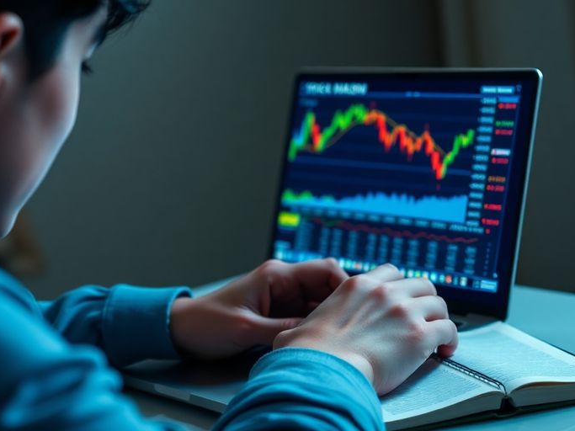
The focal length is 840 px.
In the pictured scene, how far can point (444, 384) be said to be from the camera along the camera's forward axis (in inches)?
29.6

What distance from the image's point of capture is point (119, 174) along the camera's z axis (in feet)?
7.28

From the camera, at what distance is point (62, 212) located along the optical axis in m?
2.15

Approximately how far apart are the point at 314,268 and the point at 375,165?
0.70 ft

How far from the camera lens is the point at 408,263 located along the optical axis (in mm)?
1022

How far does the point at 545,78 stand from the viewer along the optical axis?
2.17 metres

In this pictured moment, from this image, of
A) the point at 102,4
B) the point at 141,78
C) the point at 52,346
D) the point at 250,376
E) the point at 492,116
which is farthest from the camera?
the point at 141,78

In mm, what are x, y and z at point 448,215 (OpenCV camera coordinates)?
(191, 1, 988)

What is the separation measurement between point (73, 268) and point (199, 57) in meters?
0.66

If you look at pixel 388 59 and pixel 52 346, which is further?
pixel 388 59

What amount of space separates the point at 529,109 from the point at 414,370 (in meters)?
0.35

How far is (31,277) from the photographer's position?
7.03 ft

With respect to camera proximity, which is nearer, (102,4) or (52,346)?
(52,346)

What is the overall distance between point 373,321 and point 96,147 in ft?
5.14

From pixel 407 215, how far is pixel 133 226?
1.36m

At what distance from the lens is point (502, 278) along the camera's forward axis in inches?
37.1

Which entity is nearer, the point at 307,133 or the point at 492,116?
the point at 492,116

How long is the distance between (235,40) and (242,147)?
11.8 inches

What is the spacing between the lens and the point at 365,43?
8.26 feet

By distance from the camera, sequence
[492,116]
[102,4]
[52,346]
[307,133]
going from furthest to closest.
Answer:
[307,133]
[492,116]
[102,4]
[52,346]

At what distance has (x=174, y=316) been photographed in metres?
0.92

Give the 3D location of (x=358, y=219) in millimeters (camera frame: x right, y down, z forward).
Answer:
(92, 5, 1085)

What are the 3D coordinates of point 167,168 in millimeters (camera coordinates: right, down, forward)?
(-326, -127, 2290)
